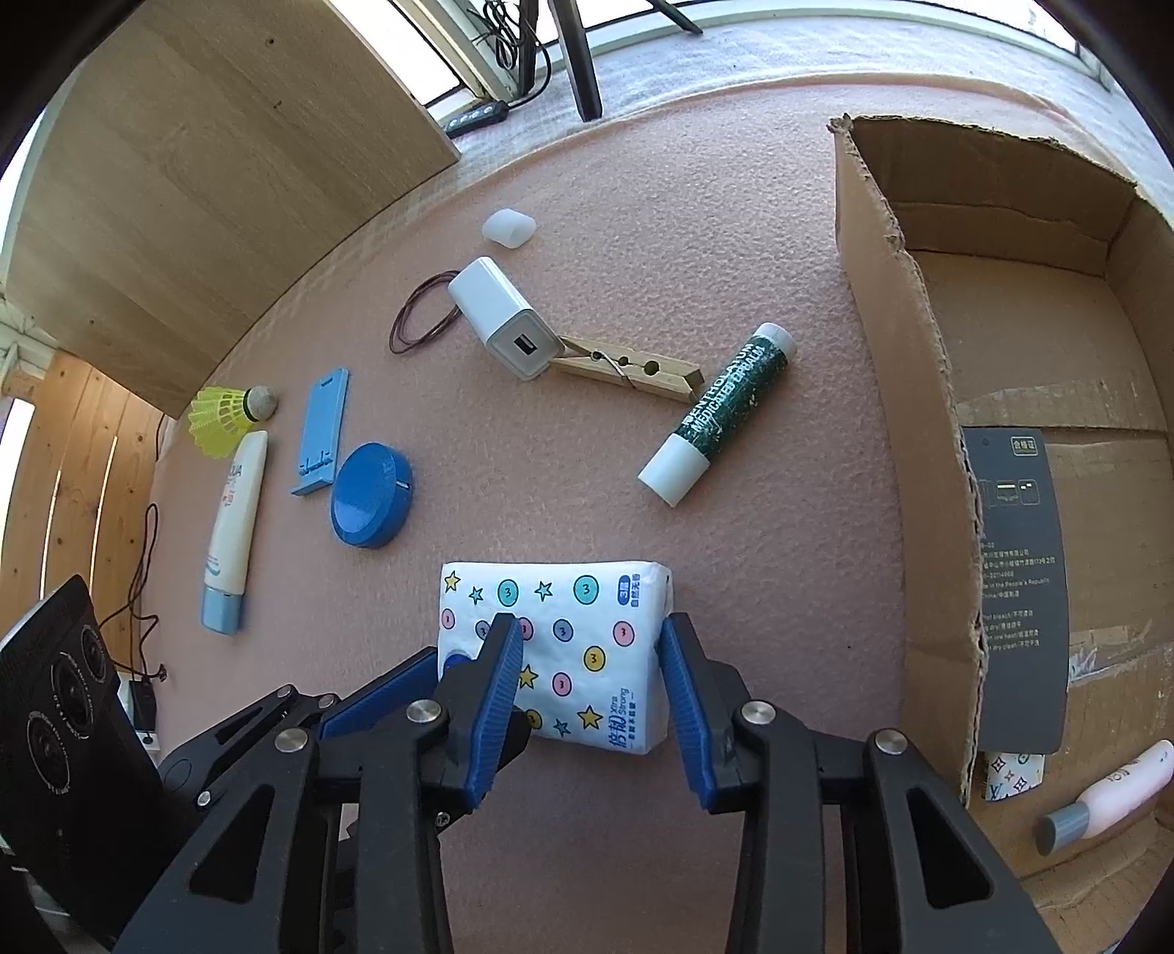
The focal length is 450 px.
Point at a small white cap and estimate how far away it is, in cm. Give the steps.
Location: (674, 468)
Edges: (655, 492), (693, 446)
Apparent size = sqrt((693 - 655)**2 + (492 - 446)**2) = 60 px
Physical size ~ 1.8 cm
Distance = focal length * physical size / apparent size = 450 * 1.8 / 60 = 13.5 cm
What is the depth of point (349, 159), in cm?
24.7
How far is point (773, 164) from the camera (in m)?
0.162
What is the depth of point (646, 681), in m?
0.109
